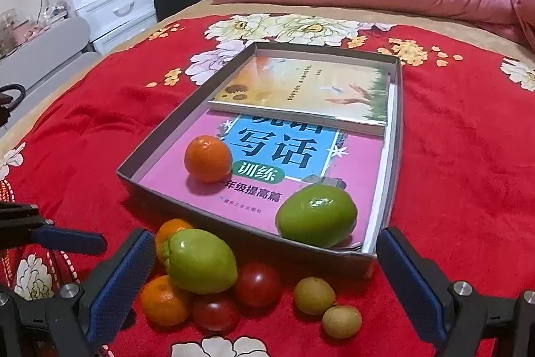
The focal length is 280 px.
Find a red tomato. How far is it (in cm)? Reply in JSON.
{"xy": [256, 289], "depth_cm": 16.1}
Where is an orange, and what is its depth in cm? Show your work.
Position in the image: (208, 158)
Opposite edges: (184, 159), (231, 159)
Apparent span = 231 - 184 = 47 px
Real span ≈ 4.1 cm
Depth = focal length · real span / apparent span = 280 · 4.1 / 47 = 24.4 cm
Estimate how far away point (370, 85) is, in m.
0.332
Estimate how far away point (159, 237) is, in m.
0.190
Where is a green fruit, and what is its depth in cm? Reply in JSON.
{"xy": [201, 262], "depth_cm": 14.9}
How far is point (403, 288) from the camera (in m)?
0.081
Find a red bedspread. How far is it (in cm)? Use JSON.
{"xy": [478, 161], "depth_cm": 22.0}
